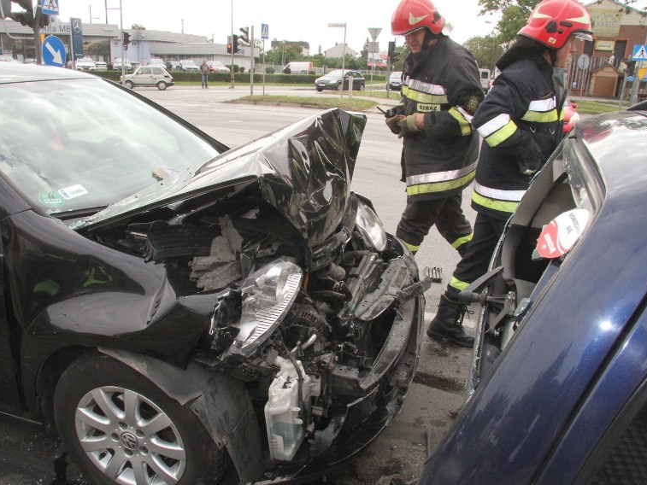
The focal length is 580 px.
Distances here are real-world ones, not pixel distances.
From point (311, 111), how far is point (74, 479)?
685 inches

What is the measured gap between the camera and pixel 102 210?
2449 mm

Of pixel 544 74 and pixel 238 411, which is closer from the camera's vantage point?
pixel 238 411

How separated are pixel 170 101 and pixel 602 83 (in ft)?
104

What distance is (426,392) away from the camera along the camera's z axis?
3.05 metres

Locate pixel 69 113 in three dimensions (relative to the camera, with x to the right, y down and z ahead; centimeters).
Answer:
(-128, -65, 290)

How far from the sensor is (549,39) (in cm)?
309

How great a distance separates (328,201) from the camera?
7.83 ft

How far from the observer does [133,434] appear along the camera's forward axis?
205cm

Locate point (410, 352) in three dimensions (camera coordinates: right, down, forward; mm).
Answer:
(378, 476, 2503)

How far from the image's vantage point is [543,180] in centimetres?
239

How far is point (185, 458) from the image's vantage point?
1.97 metres

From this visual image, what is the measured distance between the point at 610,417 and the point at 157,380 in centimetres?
141

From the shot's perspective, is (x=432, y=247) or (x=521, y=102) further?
(x=432, y=247)

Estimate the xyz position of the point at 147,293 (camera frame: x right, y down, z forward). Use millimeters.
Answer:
(-608, 176, 1986)

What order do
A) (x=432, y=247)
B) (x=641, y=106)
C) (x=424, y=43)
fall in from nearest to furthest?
(x=641, y=106)
(x=424, y=43)
(x=432, y=247)

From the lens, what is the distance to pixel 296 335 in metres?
2.13

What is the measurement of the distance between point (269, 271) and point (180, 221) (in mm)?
432

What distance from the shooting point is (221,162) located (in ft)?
7.90

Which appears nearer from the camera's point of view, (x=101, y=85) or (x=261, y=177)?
(x=261, y=177)

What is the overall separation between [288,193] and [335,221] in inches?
17.9

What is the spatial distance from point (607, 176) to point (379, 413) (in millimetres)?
1309

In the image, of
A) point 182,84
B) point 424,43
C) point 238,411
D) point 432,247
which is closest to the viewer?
point 238,411
